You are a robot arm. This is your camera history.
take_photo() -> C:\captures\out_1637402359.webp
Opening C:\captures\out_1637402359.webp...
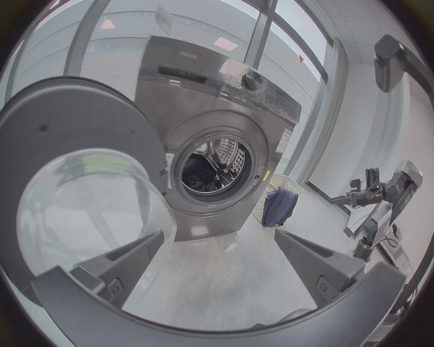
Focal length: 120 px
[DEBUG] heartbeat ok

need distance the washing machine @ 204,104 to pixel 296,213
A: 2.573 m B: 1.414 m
B

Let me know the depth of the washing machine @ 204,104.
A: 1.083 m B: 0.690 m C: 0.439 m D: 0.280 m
D

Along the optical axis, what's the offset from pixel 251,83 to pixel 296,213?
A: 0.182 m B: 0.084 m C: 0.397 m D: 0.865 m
D

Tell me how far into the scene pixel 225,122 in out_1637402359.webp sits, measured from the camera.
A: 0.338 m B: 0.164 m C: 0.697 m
A

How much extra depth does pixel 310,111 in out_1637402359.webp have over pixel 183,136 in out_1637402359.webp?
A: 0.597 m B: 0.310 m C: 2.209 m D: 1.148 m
D

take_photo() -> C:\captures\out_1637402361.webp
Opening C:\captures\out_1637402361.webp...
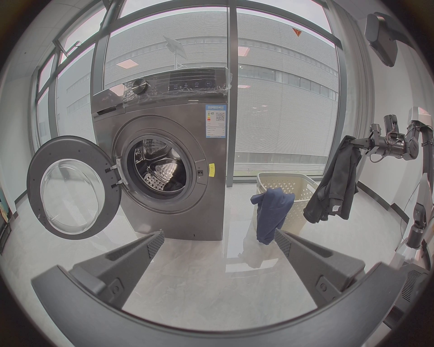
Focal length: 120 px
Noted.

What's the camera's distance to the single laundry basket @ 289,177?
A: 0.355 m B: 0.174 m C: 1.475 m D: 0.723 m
D

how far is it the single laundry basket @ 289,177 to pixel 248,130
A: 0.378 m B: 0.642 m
B

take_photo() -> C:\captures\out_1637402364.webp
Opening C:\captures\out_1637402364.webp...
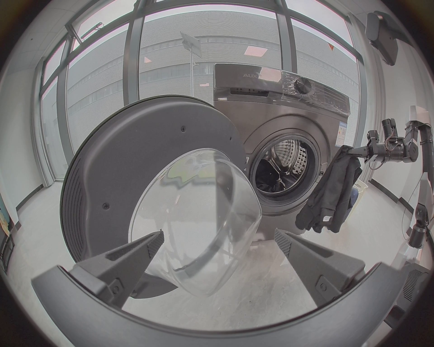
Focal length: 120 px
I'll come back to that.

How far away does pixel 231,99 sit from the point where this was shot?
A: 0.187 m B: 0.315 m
B

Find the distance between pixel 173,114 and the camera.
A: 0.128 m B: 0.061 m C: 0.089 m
A

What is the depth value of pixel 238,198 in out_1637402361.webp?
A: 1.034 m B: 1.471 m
A

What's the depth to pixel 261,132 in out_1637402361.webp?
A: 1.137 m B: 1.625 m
A

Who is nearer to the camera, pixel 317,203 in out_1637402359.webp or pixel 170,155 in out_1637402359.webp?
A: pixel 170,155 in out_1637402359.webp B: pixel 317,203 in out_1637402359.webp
A

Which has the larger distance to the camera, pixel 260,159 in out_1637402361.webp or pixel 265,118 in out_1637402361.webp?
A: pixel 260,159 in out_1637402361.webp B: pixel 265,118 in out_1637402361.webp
A

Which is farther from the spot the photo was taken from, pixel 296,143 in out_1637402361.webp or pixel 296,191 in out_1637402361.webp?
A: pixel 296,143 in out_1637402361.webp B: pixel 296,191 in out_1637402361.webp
A

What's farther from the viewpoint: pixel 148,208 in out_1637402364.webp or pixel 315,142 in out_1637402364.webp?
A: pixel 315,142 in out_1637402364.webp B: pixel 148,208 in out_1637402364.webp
A

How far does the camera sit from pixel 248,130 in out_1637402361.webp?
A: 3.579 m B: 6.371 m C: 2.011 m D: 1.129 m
D

